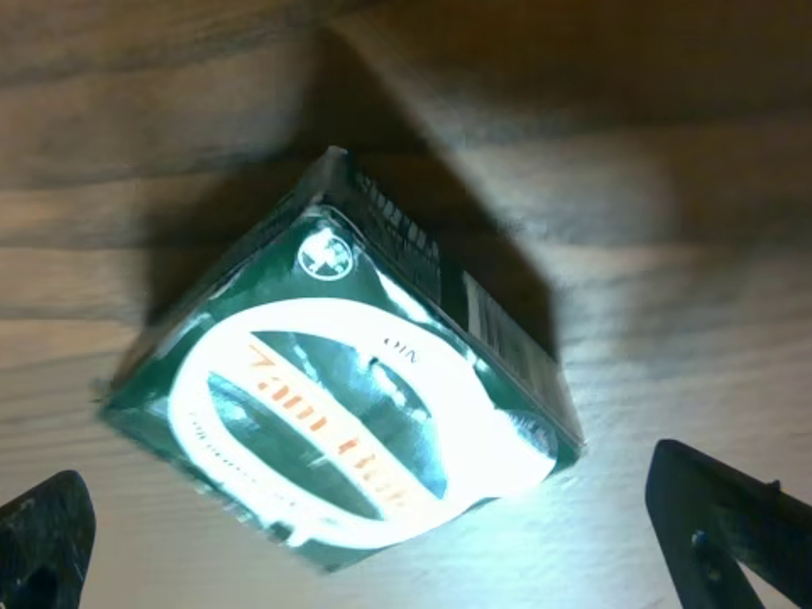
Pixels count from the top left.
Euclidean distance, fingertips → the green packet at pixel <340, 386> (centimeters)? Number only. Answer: 2.3
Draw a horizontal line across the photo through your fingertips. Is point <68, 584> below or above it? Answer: below
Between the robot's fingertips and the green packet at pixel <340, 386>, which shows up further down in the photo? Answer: the robot's fingertips
